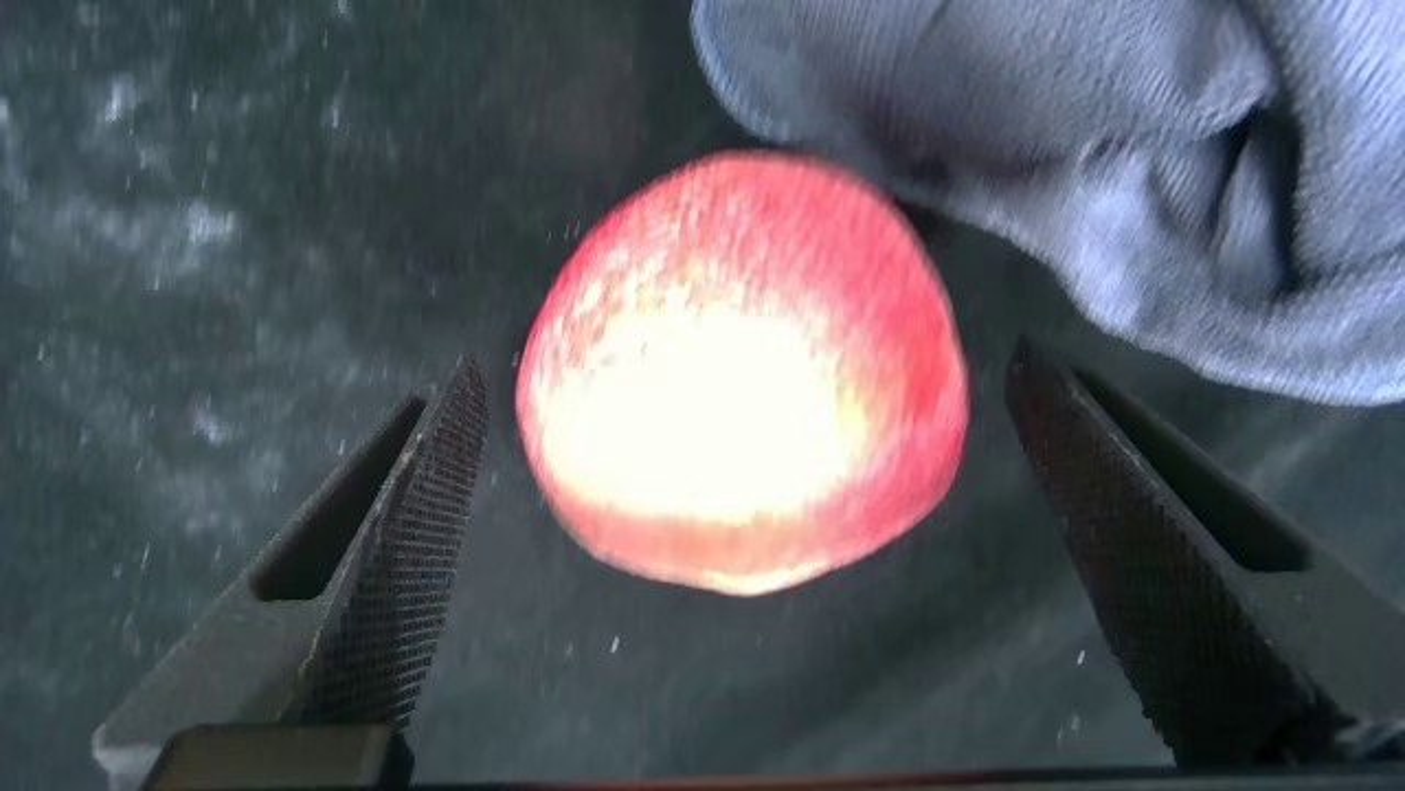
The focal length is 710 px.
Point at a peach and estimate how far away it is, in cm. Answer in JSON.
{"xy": [743, 368], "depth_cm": 8.1}
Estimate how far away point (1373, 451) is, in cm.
19.3
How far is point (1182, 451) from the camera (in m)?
0.086
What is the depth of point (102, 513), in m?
0.129
